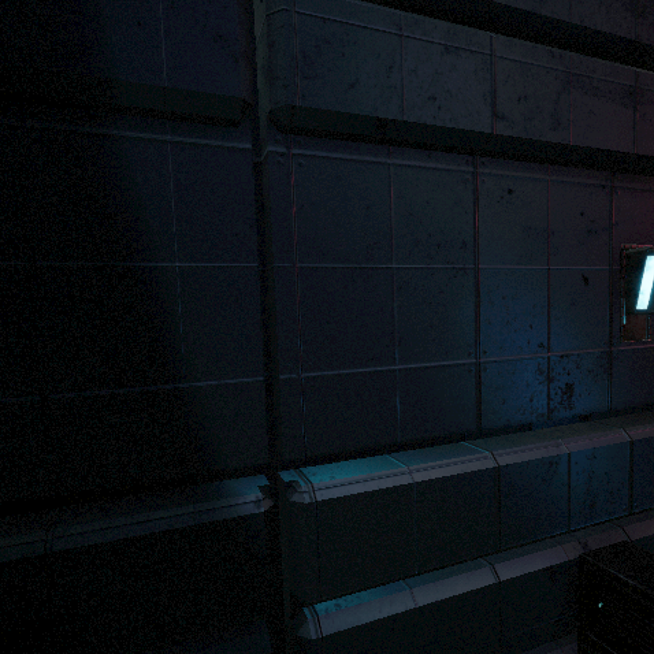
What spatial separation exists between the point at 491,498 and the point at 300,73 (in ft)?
10.7

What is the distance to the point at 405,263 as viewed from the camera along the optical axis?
10.8 feet

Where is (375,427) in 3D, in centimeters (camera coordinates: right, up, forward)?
(37, -75, 320)

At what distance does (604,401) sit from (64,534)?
4370 millimetres

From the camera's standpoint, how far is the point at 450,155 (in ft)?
11.2

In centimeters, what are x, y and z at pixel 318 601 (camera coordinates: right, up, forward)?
(-6, -187, 286)

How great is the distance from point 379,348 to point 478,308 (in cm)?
93

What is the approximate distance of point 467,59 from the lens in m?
3.20

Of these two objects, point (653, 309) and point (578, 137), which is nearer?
point (578, 137)

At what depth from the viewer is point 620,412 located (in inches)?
172

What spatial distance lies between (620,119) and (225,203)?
3.36m

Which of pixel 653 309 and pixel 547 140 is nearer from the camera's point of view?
pixel 547 140

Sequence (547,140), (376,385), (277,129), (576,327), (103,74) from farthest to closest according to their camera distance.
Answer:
(576,327) > (547,140) > (376,385) > (277,129) > (103,74)

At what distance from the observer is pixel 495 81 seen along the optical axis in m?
3.29

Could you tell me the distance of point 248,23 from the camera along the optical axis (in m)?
2.77

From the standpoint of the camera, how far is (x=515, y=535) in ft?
11.1

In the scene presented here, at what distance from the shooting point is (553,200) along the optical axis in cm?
376

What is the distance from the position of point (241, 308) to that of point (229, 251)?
0.37 m

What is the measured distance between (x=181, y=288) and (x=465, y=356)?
219 centimetres

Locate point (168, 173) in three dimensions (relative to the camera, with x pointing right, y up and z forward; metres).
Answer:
(-0.95, 0.92, 2.74)

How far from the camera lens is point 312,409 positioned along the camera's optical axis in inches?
120

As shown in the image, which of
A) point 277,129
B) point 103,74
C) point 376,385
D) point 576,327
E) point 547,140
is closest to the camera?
point 103,74

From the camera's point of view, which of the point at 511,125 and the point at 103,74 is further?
the point at 511,125
